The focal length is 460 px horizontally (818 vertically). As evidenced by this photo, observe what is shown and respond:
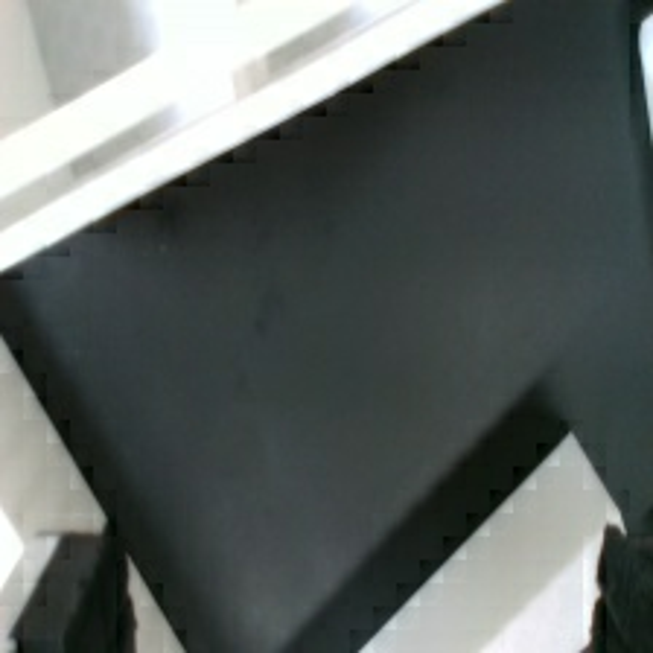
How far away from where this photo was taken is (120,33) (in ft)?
0.463

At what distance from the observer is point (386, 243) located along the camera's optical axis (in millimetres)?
155

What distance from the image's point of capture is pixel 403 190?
15.2cm

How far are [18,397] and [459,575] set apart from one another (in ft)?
0.532

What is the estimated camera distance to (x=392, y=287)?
0.158m

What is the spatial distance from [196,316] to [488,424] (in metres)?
0.107

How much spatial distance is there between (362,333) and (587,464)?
81mm

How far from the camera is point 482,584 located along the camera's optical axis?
0.537 feet

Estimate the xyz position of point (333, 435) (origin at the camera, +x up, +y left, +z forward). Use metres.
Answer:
(-0.024, -0.001, 0.169)

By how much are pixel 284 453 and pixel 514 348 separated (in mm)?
86

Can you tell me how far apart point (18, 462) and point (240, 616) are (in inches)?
3.37

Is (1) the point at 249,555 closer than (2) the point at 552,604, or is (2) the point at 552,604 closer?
(2) the point at 552,604

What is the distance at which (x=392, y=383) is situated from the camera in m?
0.165

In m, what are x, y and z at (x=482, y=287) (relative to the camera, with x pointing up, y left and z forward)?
(0.007, -0.052, 0.160)

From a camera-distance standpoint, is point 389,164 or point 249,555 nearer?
point 389,164

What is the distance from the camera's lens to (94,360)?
0.528 ft

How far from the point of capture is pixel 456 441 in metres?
0.171

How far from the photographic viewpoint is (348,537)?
0.583 feet

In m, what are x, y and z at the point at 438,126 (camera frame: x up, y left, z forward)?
(0.035, -0.035, 0.149)

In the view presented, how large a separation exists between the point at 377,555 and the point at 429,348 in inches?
2.03
